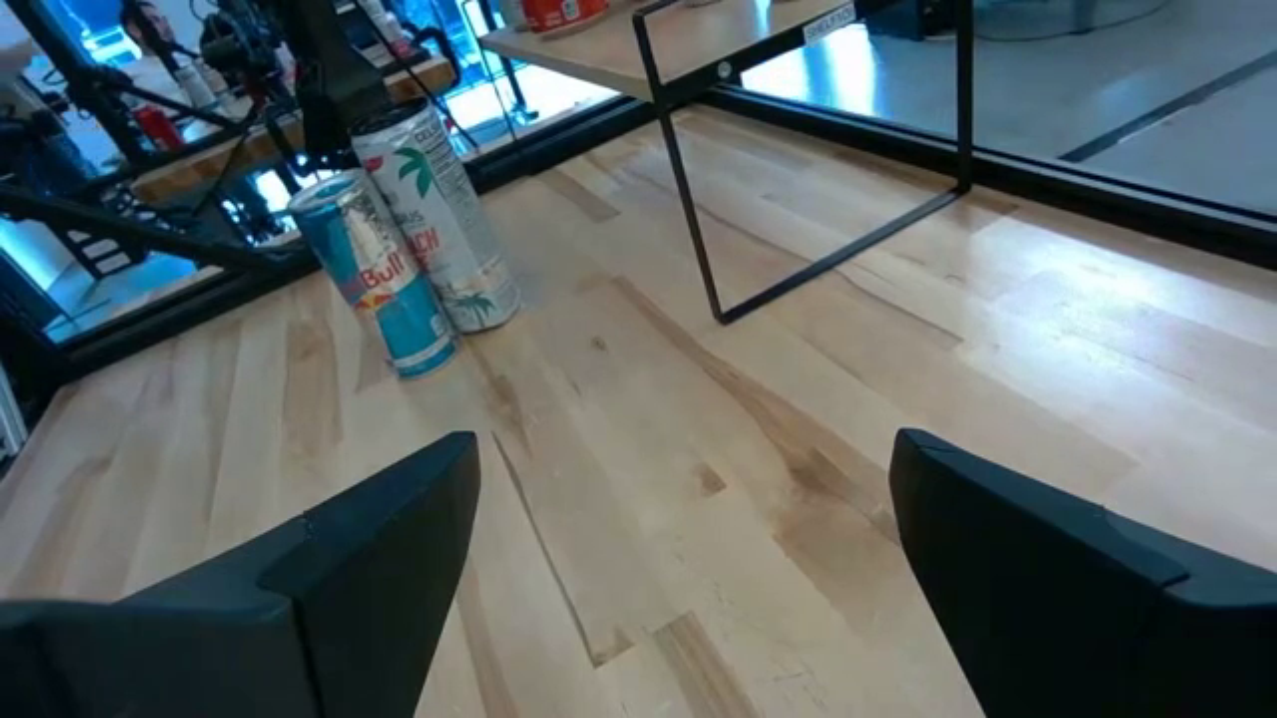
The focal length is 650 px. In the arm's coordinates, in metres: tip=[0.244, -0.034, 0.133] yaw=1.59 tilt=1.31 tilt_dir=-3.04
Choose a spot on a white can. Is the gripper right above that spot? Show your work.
White can: at (457, 238)
Going straight down, the gripper lands: below the picture
Offset right in the picture ≈ -0.158 m
Offset up in the picture ≈ 0.327 m
Picture right, in the arm's axes = (cos(yaw), sin(yaw)) = (cos(1.59), sin(1.59)) = (-0.019, 1.000)
Picture up, in the arm's axes = (-sin(yaw), cos(yaw)) = (-1.000, -0.019)
Move = offset right × picture right + offset up × picture up = -0.158 × (-0.019, 1.000) + 0.327 × (-1.000, -0.019) = (-0.324, -0.164) m
Target = tip + move = (0.244, -0.034) + (-0.324, -0.164) = (-0.080, -0.198) m
Distance to move = √((-0.324)² + (-0.164)²) = 0.363 m
Lined up (within 0.02 m)? 0.363 ≥ 0.02, so no
